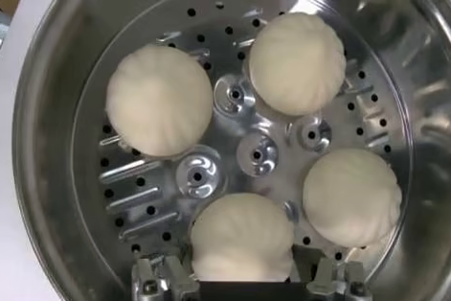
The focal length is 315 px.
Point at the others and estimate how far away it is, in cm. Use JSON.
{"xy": [159, 99], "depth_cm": 20.2}
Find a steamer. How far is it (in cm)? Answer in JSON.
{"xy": [43, 115], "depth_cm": 17.5}
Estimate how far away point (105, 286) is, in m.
0.201
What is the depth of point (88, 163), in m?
0.228
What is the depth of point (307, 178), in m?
0.254
